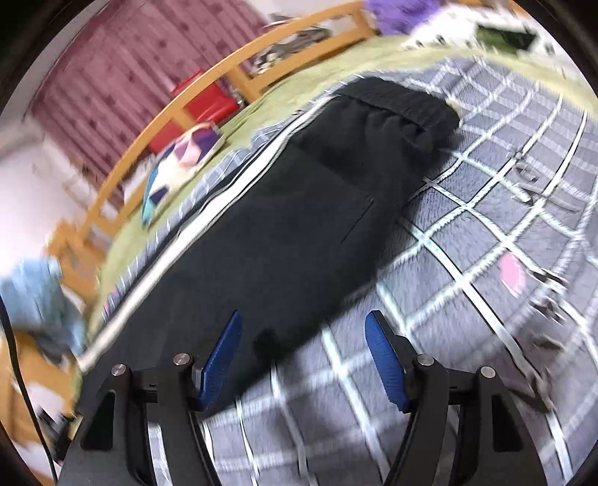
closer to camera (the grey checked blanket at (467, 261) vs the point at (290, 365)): The grey checked blanket at (467, 261).
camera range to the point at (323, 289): 0.131 metres.
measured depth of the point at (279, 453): 0.098 metres.
